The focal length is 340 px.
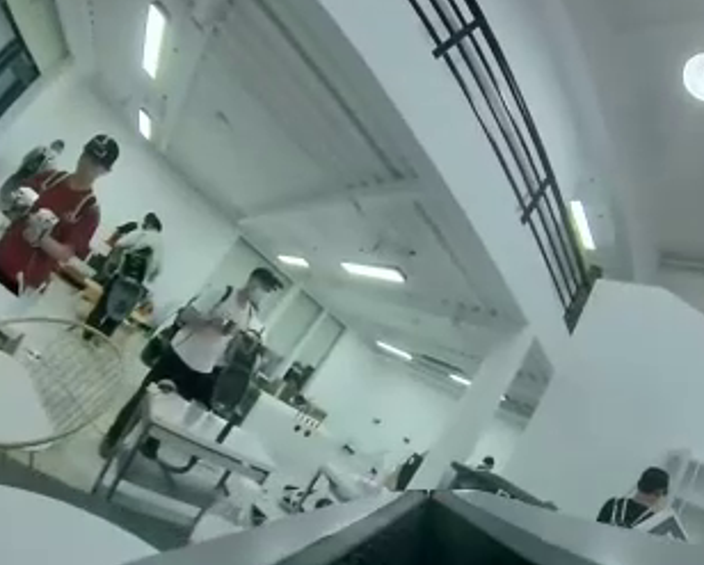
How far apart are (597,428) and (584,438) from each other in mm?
152

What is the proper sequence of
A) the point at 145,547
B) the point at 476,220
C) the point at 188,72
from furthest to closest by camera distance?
1. the point at 188,72
2. the point at 476,220
3. the point at 145,547

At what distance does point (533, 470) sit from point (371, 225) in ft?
9.692

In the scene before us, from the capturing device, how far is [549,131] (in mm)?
3026

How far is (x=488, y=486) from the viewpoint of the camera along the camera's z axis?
1.723 m

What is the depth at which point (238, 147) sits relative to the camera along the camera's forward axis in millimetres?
4073

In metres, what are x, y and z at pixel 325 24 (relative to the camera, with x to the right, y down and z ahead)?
(-0.173, -1.280, 1.559)

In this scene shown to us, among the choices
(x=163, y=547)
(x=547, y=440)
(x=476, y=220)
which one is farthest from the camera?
(x=547, y=440)

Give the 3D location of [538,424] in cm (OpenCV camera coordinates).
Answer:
(179.0, 137.9, 286.2)

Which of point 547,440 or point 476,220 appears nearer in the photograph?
point 476,220

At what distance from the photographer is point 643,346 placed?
2.552 m

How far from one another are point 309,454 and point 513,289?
361.2 cm

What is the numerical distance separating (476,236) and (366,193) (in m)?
1.127

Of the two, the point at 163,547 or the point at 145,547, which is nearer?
the point at 145,547

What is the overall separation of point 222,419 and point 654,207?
612.3cm

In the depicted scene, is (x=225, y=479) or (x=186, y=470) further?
(x=225, y=479)

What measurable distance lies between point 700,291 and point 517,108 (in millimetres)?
5452

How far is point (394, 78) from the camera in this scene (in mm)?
1724

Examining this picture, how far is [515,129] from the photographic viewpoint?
2534mm

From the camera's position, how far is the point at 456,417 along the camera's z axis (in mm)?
2660

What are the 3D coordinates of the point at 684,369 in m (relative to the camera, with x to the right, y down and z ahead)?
(2.912, 0.711, 2.129)

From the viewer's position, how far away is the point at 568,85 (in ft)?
10.034

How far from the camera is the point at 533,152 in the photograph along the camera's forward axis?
2.756 m
